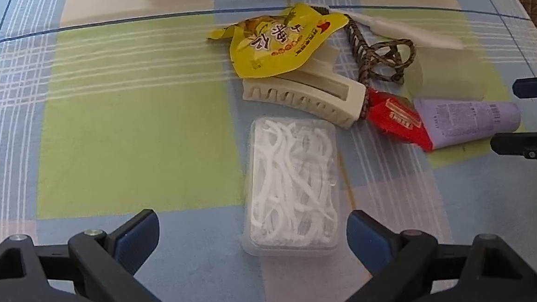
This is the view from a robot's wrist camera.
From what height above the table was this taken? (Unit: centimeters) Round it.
22cm

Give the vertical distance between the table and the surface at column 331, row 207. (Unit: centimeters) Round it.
2cm

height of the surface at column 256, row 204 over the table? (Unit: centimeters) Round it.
3cm

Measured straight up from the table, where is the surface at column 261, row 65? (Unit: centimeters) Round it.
3cm

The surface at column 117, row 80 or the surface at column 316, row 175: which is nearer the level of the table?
the surface at column 117, row 80

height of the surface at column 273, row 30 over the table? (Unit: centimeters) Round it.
4cm

